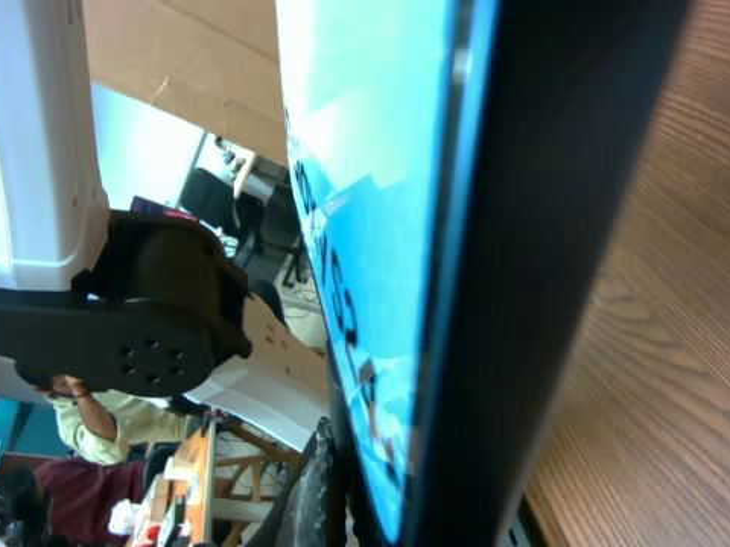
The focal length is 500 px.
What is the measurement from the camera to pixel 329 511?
0.208ft

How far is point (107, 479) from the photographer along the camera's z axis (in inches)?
78.36

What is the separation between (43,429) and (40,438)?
0.066 metres

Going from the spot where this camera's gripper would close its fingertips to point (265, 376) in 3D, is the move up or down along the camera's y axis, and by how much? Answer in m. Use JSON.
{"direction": "down", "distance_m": 0.032}

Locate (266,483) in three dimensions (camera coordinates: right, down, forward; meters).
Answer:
(-0.517, 1.111, 2.599)

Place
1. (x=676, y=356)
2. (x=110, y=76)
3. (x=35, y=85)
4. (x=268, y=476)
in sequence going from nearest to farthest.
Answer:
(x=35, y=85)
(x=676, y=356)
(x=110, y=76)
(x=268, y=476)

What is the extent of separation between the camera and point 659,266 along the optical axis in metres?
0.424

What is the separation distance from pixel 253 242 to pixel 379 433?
11.095 ft

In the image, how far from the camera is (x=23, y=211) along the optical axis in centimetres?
21.2

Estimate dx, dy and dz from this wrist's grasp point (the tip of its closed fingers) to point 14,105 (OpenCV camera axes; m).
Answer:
(-0.136, -0.100, 0.094)

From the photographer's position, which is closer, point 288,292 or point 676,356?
point 676,356

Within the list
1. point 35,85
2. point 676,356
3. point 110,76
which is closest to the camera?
point 35,85

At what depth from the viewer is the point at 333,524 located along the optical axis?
0.200 ft

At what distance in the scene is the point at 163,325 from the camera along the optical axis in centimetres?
24.6

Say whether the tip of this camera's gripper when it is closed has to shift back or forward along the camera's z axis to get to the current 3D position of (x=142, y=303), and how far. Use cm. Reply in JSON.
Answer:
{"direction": "forward", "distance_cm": 14.8}

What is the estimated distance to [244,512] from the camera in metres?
1.598

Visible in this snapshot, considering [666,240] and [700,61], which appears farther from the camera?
[700,61]

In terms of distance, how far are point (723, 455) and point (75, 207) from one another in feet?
1.398

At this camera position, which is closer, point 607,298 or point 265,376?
point 265,376

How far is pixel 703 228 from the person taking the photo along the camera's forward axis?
0.401 m

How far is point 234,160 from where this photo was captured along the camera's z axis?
10.714ft

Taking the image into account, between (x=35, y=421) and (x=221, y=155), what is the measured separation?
8.060 ft

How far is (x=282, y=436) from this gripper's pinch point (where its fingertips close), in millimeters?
277

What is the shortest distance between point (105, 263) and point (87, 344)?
4.1 centimetres

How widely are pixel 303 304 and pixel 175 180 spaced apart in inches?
46.43

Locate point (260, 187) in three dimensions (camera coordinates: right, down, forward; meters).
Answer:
(-0.703, -0.581, 3.332)

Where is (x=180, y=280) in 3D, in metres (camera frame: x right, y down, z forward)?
(-0.099, 0.004, 0.263)
